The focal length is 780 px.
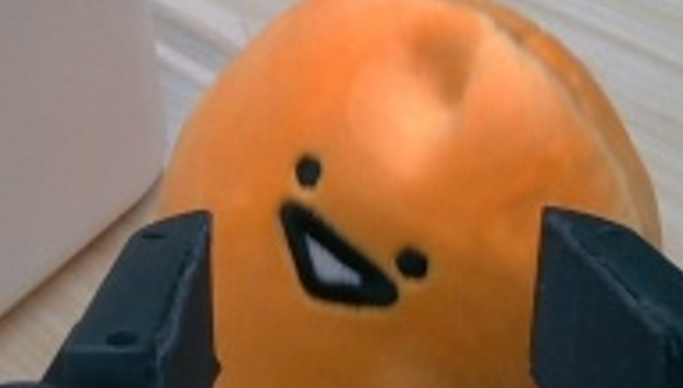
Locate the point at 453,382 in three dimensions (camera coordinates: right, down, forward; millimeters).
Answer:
(21, 35, 145)

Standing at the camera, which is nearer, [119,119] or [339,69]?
[339,69]

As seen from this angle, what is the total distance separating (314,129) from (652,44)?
0.872 ft

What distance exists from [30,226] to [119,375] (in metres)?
0.18

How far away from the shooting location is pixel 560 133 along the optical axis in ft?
0.46

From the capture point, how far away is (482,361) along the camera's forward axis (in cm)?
14.3

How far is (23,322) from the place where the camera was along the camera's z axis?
255 mm

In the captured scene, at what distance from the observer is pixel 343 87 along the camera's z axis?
0.480 feet

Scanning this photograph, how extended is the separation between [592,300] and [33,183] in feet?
0.60

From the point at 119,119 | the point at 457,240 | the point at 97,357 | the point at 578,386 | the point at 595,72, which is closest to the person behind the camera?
the point at 97,357

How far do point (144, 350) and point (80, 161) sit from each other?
183 mm

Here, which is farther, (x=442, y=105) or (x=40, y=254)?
(x=40, y=254)

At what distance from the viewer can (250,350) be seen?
161 millimetres

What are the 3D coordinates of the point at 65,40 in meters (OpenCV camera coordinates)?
(-0.075, -0.042, 0.208)

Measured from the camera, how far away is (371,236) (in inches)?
5.47

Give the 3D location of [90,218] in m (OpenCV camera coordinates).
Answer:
(-0.085, 0.009, 0.260)

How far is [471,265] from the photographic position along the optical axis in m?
0.14

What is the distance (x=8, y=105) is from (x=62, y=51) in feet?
0.07

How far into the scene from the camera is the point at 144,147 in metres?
0.27

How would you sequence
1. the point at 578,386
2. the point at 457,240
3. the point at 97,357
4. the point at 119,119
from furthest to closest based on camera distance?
1. the point at 119,119
2. the point at 457,240
3. the point at 578,386
4. the point at 97,357

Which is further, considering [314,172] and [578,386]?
[314,172]

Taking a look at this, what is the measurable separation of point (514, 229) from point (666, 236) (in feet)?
0.59

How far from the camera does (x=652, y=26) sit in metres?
0.37
